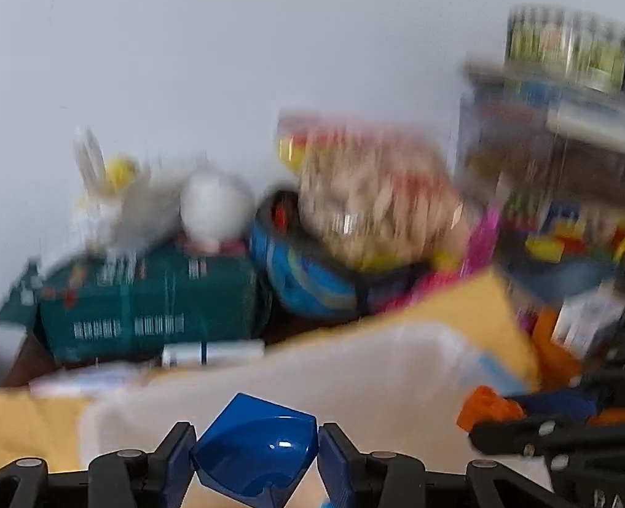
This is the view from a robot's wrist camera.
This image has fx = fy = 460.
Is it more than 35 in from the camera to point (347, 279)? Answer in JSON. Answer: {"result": false}
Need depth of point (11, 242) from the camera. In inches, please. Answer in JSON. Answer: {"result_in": 23.4}
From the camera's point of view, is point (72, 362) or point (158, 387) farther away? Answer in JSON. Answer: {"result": "point (72, 362)"}
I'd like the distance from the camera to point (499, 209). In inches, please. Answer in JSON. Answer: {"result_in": 23.0}
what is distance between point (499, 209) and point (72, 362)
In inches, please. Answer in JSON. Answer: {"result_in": 22.7}
